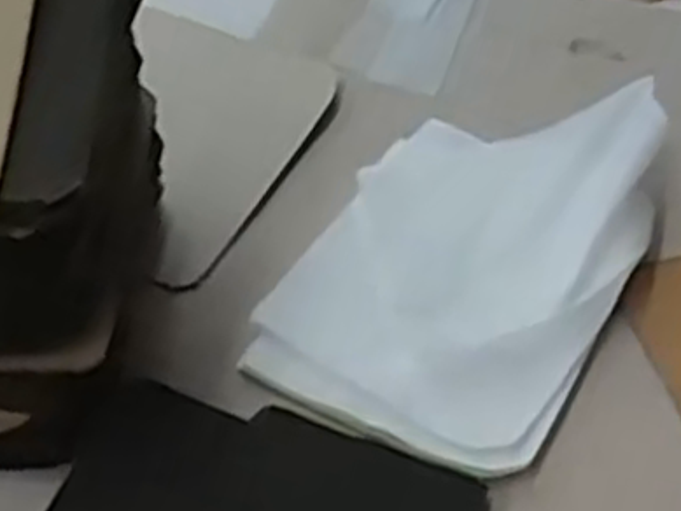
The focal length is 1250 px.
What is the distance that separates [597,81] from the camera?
0.55m

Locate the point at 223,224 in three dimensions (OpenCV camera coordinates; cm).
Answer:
(-4.7, -1.2, 49.1)

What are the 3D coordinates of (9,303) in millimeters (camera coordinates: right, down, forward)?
(-95, 14, 354)

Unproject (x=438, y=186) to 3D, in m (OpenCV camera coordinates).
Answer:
(0.038, -0.027, 0.493)

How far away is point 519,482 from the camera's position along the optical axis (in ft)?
1.40

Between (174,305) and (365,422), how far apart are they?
88 mm

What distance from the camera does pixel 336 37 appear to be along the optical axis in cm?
57.0

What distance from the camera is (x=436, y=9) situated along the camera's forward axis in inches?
22.62

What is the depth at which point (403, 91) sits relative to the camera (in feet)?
1.78

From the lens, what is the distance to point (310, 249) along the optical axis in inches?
18.80

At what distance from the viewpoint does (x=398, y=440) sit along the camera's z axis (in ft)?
1.41

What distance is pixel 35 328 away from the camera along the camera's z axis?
364 millimetres

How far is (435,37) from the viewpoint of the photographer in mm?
572
